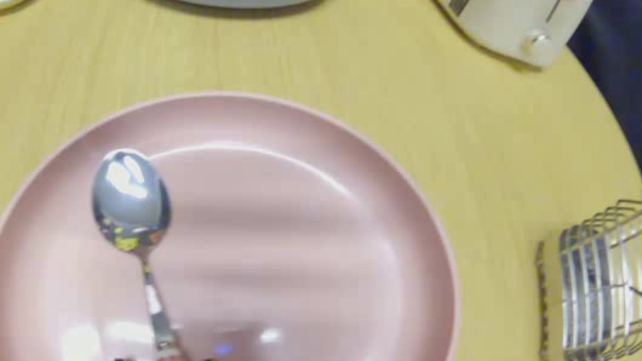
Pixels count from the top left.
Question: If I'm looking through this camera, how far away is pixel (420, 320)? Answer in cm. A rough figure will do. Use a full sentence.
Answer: Relative to the camera, pixel (420, 320) sits at a depth of 17 centimeters.

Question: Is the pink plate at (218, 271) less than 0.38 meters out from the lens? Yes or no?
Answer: yes

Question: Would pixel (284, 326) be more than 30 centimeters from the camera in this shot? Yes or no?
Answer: no

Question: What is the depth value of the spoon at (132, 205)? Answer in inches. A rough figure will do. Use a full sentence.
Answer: The distance from the camera to the spoon at (132, 205) is 6 inches.

